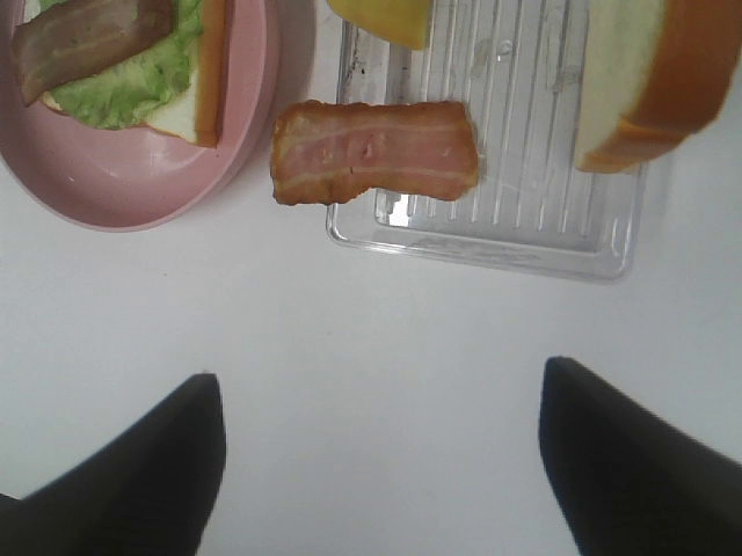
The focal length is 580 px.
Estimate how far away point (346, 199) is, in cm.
27.5
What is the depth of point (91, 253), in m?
0.39
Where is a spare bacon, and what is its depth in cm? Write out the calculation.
Pixel: (373, 152)
Opposite edges: (375, 105), (375, 188)
Apparent size = 188 - 105 = 83 px
Actual size ≈ 4.1 cm
Depth = focal length × actual size / apparent size = 580 × 4.1 / 83 = 28.7 cm
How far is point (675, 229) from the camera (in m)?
0.27
